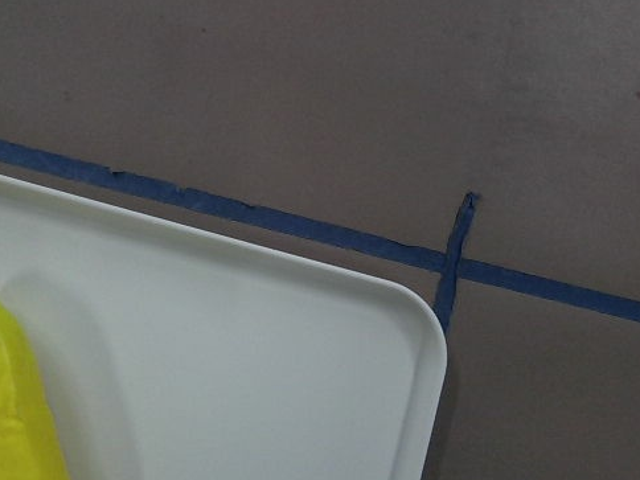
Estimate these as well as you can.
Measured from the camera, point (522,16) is 31.9 centimetres away.
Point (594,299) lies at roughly 30.4 centimetres from the camera.
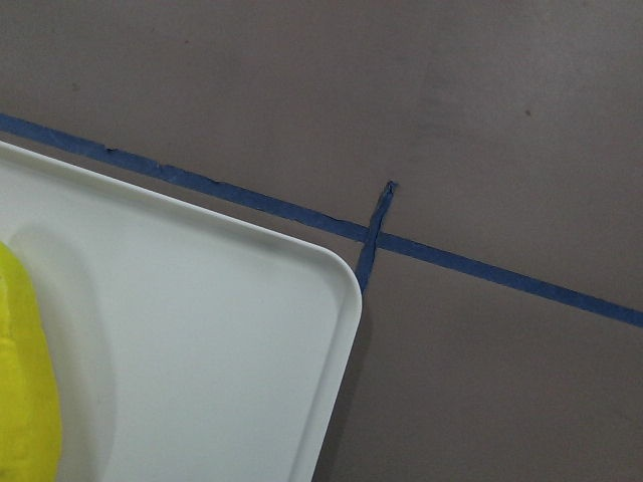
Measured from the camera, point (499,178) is 30.2 centimetres away.
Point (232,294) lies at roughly 27.3 centimetres from the camera.
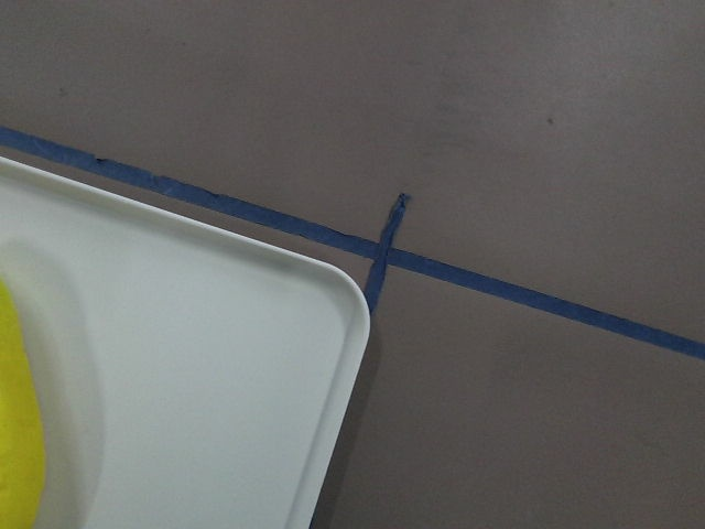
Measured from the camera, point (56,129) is 27.7 centimetres away.
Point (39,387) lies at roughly 26.3 centimetres from the camera.
